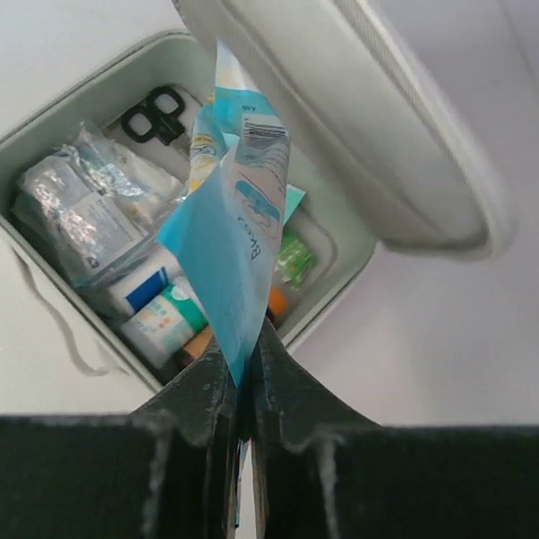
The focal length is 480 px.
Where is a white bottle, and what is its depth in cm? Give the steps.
Location: (168, 320)
Edge pixels: (150, 302), (187, 341)
Size in the image = √((187 - 150)² + (341 - 302)²) = 54 px
Physical size ≈ 4.1 cm
Depth = focal length × physical size / size in the image = 480 × 4.1 / 54 = 36.4 cm
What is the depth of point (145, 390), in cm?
40.4
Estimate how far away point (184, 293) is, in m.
0.378
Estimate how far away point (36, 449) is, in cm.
3.3
